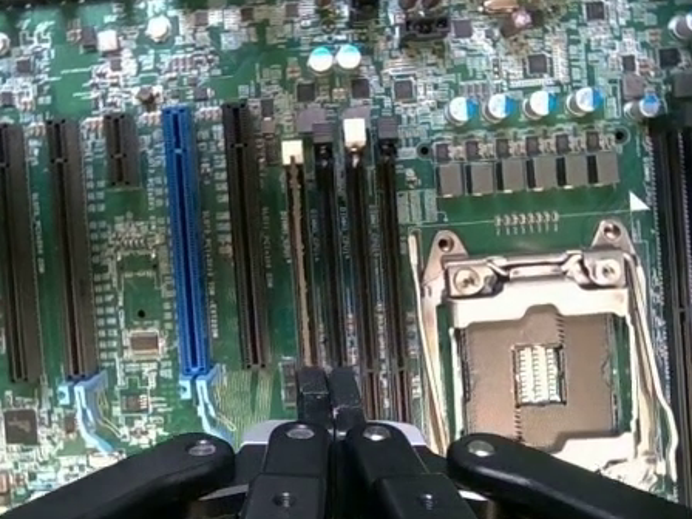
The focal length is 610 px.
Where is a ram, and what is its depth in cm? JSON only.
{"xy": [297, 252], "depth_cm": 20.8}
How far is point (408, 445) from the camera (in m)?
0.109
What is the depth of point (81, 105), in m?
0.215
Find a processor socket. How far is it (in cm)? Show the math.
Location: (541, 368)
Endpoints: (449, 364), (654, 352)
Apparent span = √((654 − 449)² + (364 − 352)²) = 205 px
Actual span ≈ 6.8 cm
Depth = focal length × actual span ÷ apparent span = 610 × 6.8 ÷ 205 = 20.2 cm
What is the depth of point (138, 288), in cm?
21.4
